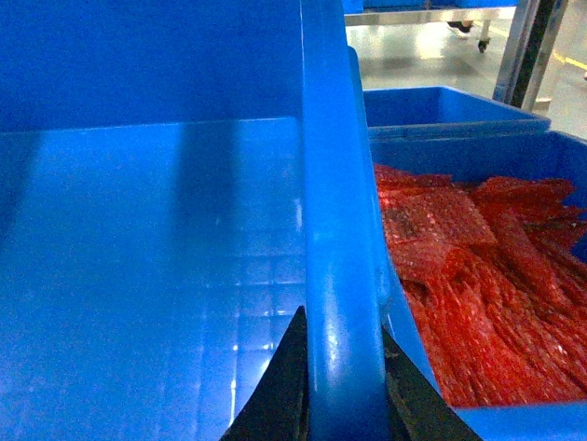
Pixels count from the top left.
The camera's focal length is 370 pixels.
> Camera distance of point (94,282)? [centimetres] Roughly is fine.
About 27 cm.
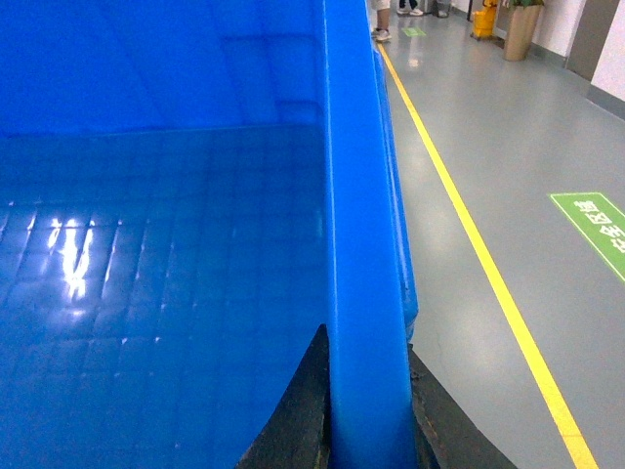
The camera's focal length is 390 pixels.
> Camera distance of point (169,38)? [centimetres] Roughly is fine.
About 23 cm.
